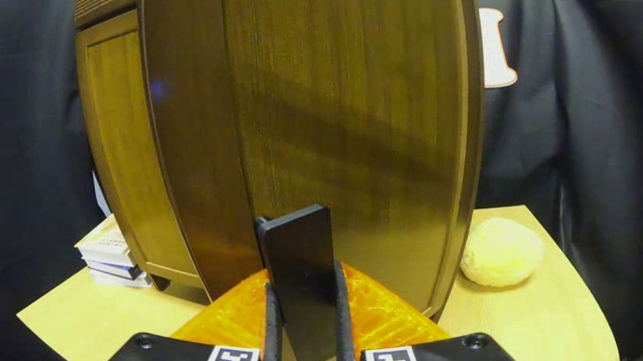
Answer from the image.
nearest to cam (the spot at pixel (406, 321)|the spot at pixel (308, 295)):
The spot at pixel (406, 321)
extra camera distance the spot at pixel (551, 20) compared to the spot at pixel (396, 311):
48.3 centimetres
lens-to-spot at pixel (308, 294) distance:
13.4 centimetres
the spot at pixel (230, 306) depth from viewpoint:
11.0 centimetres
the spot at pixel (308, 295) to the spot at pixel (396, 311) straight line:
4.5 centimetres
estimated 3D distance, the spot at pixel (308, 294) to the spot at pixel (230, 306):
3.9 centimetres
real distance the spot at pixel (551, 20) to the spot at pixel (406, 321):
104.3 centimetres
